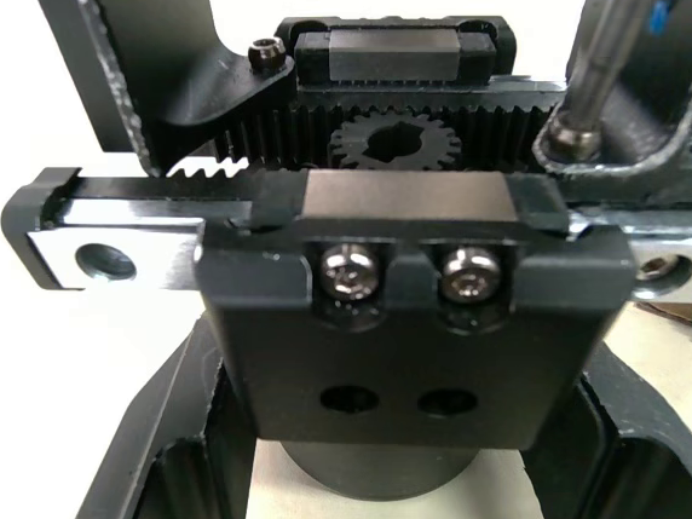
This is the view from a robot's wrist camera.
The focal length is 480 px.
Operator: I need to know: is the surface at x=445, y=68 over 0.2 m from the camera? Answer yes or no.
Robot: no
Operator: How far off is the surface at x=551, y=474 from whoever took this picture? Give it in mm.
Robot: approximately 73 mm
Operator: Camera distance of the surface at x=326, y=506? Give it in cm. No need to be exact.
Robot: approximately 9 cm
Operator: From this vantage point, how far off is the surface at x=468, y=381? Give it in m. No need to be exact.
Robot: approximately 0.05 m
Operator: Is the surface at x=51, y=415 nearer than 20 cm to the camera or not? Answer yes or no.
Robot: yes
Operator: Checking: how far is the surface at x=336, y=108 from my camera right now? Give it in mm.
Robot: approximately 66 mm
